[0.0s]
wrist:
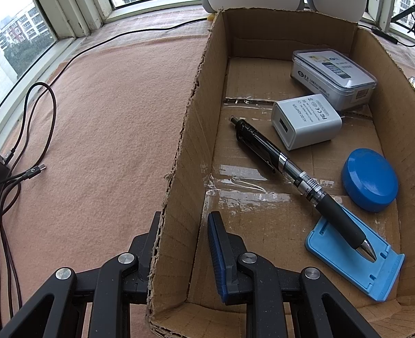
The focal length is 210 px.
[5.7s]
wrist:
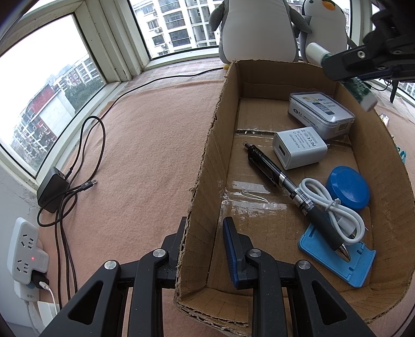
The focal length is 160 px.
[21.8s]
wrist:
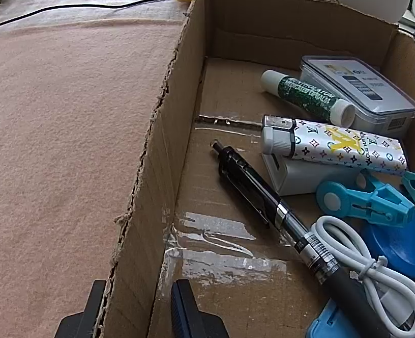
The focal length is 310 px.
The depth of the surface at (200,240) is 14.4 cm.
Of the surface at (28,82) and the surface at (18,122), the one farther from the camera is the surface at (28,82).
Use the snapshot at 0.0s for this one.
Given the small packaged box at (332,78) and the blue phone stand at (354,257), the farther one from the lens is the small packaged box.
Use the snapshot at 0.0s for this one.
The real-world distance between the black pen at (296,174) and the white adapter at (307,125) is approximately 3.7 cm.
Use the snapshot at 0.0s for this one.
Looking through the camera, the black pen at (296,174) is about 12.7 cm away.
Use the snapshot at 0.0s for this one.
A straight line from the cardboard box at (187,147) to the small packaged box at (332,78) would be 13.3 cm long.
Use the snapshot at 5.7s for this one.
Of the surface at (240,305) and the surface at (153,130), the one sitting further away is the surface at (153,130).
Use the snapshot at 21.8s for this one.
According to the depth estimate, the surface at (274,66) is 24.2 cm from the camera.
